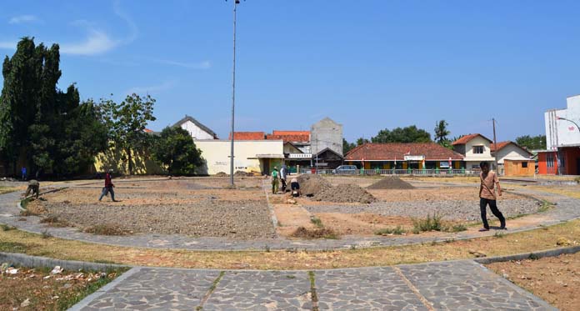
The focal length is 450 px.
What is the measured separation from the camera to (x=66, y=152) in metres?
44.9

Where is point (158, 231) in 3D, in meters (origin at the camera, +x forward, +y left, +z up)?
(11.53, 3.35, -1.93)

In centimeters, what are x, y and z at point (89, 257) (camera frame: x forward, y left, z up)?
(800, 354, -180)

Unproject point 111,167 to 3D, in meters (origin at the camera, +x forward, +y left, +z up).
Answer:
(57.88, 22.87, -1.49)

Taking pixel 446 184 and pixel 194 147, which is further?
pixel 194 147

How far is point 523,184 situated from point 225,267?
34.8 m

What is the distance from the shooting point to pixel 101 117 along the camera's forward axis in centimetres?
5622

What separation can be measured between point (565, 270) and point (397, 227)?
15.9 ft

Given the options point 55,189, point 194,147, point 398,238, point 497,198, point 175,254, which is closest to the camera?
point 175,254

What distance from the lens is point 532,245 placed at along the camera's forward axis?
8930mm

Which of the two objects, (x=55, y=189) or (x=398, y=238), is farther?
(x=55, y=189)

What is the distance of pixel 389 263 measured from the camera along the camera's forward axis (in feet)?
24.8

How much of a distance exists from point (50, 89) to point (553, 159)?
200ft

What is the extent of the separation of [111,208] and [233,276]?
12506 mm

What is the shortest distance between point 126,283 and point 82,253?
2.56 meters

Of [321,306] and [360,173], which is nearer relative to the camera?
[321,306]

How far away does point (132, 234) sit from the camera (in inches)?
427

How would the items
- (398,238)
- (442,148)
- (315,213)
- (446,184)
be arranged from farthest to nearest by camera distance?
1. (442,148)
2. (446,184)
3. (315,213)
4. (398,238)

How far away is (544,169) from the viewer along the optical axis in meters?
60.9

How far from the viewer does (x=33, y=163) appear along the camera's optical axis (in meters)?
44.3

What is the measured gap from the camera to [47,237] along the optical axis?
10047 mm

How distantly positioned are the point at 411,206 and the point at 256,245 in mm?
11232

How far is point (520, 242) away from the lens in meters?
9.33
